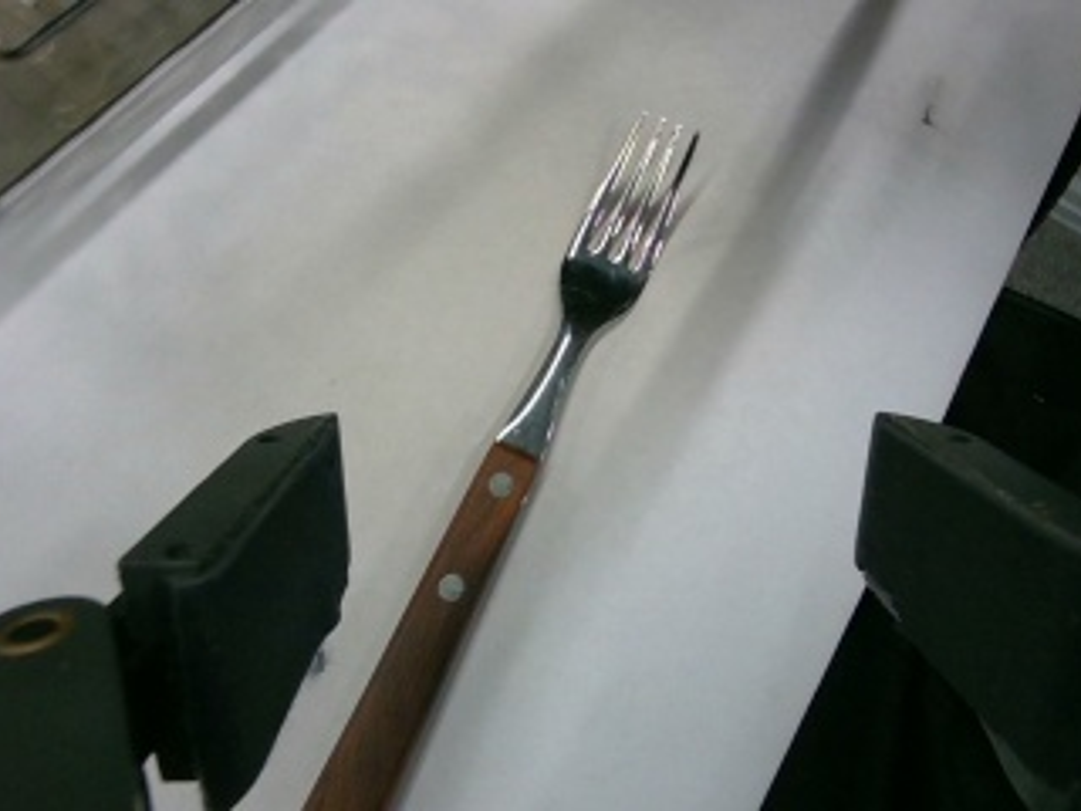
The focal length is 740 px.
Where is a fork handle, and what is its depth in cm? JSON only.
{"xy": [369, 765], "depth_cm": 15.7}
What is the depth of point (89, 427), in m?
0.179
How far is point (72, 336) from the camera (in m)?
0.186
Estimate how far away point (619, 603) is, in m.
0.181
